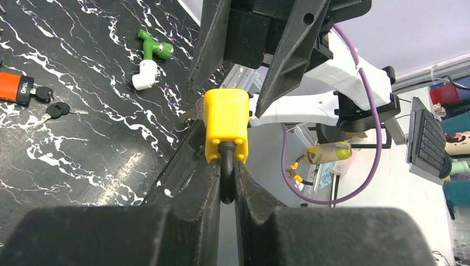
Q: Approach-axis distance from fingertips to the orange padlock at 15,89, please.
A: ~21.5 cm
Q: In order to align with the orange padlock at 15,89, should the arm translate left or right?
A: left
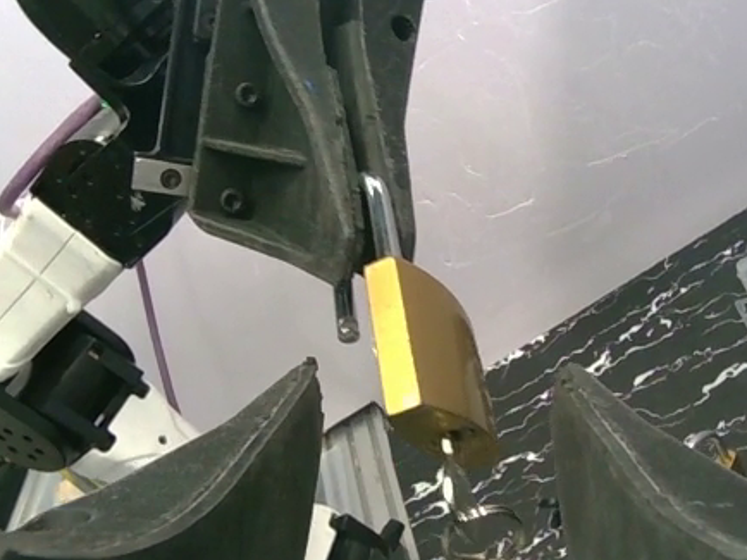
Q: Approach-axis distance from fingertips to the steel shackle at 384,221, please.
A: ~3.1 cm
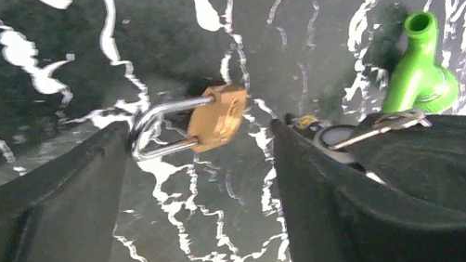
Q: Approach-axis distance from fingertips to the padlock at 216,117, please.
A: ~2.3 cm
